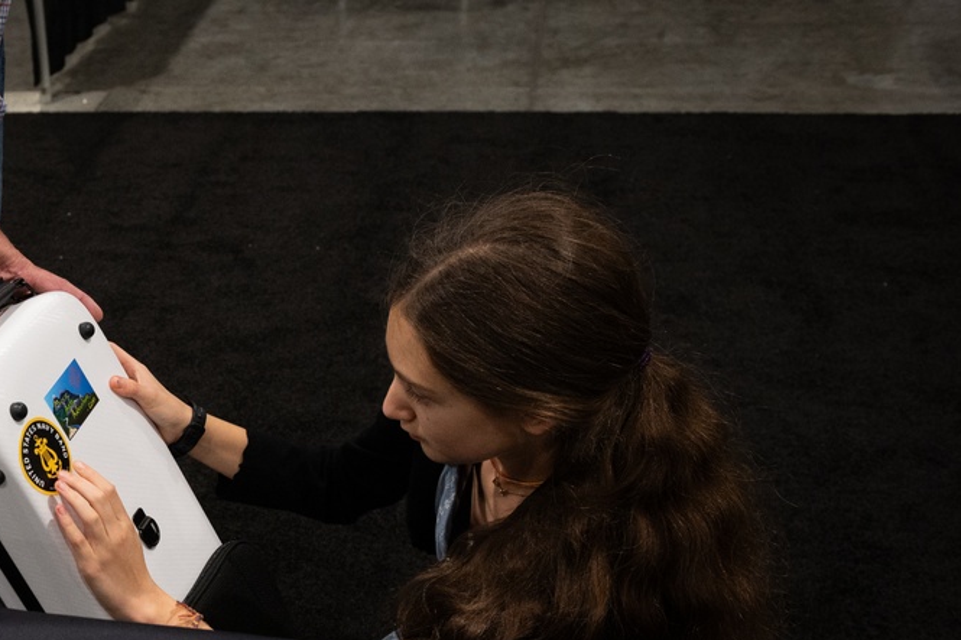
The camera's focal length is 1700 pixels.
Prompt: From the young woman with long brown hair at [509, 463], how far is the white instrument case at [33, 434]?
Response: 0.46 m

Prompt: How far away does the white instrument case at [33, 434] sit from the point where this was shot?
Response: 1.55 m

